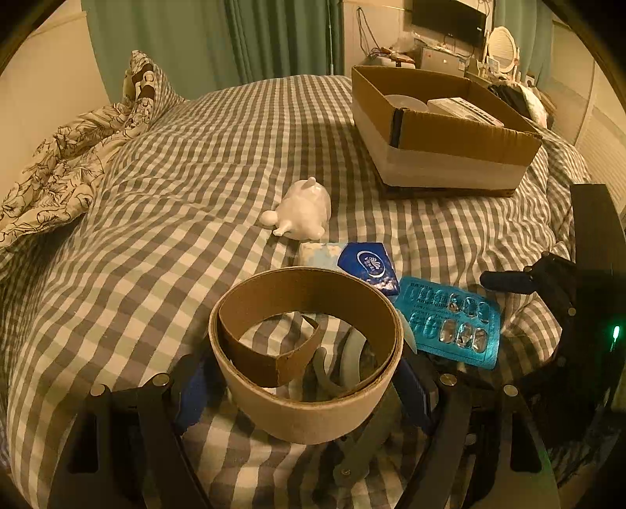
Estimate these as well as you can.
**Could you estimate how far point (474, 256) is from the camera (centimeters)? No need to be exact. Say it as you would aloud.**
Nineteen centimetres.

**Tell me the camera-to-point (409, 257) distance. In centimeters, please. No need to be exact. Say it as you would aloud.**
Twenty-one centimetres.

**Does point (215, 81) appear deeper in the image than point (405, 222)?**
Yep.

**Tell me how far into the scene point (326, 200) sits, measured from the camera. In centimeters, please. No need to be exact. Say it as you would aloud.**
Twenty-two centimetres.

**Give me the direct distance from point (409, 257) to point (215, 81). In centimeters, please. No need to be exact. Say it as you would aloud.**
One hundred seventy-three centimetres.

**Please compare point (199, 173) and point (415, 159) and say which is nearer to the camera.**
Point (415, 159).

